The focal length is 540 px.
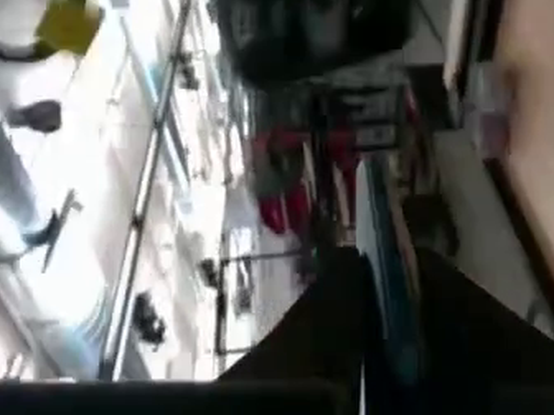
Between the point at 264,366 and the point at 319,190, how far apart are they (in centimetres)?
500.9

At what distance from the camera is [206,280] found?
16.958 feet

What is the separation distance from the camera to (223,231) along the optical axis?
5.252 m

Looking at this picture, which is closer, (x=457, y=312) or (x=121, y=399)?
(x=121, y=399)

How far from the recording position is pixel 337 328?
7.0 cm

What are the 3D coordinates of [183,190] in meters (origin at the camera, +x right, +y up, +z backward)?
(-0.864, 0.172, -5.197)

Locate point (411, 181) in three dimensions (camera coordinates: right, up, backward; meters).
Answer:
(1.329, 0.254, -5.160)

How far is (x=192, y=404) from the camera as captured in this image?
3.6cm

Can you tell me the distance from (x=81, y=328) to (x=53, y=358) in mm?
267

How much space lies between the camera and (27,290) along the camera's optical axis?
139.42 inches

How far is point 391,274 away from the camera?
85mm

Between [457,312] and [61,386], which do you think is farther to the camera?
[457,312]

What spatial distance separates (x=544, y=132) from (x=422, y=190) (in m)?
4.547

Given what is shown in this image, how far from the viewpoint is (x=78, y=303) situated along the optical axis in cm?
387.2

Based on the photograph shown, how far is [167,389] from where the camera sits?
0.036 metres

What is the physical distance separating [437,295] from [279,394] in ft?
0.168

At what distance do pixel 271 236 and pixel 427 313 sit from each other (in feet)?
16.558

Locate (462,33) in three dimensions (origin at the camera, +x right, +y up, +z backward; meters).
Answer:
(0.262, 0.247, -0.720)

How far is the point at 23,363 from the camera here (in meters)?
3.587
